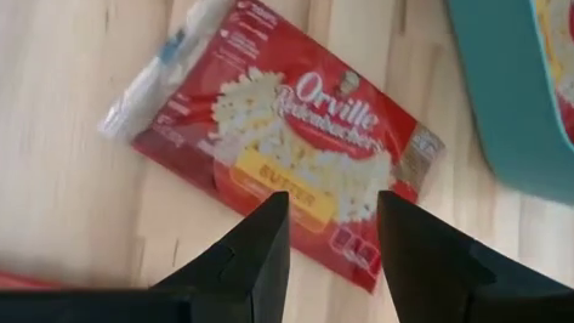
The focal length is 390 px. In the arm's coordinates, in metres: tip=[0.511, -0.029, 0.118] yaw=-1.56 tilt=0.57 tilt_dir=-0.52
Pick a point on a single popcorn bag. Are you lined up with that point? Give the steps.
Single popcorn bag: at (278, 151)
Going straight down, the gripper lands at: (256, 196)
Gap right in the picture ≈ 0.009 m
Gap up in the picture ≈ 0.025 m
Picture right, in the arm's axes = (cos(yaw), sin(yaw)) = (cos(-1.56), sin(-1.56)) = (0.011, -1.000)
Picture up, in the arm's axes = (-sin(yaw), cos(yaw)) = (1.000, 0.011)
Move = gap right × picture right + gap up × picture up = 0.009 × (0.011, -1.000) + 0.025 × (1.000, 0.011) = (0.025, -0.009) m
Goal = tip + move = (0.511, -0.029) + (0.025, -0.009) = (0.536, -0.038) m
Distance to move = √(0.025² + (-0.009)²) = 0.027 m
Lined up (within 0.02 m)? 0.027 ≥ 0.02, so no
